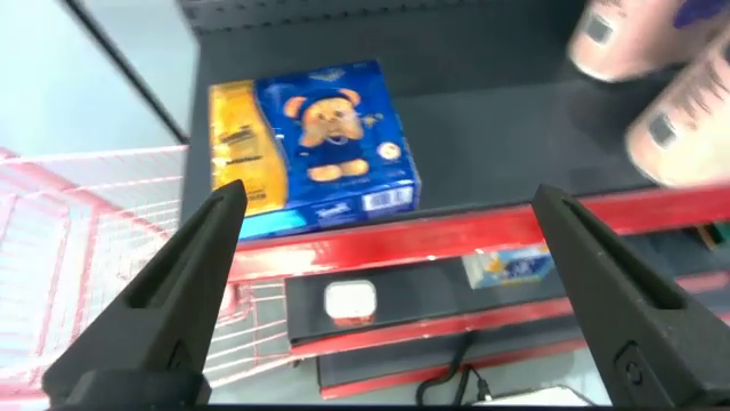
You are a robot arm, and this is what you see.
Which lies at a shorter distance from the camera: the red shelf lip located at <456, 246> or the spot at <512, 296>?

the red shelf lip located at <456, 246>

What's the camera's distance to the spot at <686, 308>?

7.7 centimeters

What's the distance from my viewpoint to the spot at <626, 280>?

8.5 centimeters

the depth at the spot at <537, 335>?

105.6 centimeters

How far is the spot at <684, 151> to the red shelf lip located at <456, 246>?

19.5 centimeters

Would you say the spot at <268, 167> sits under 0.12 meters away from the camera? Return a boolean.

false

